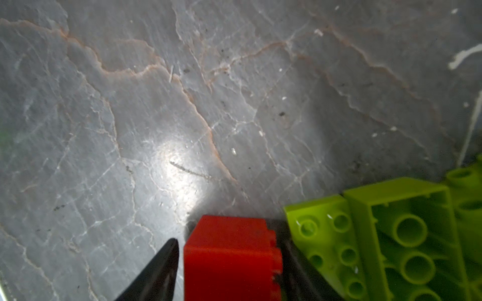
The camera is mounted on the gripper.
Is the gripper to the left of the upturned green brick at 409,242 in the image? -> yep
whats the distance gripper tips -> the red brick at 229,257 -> approx. 0.025m
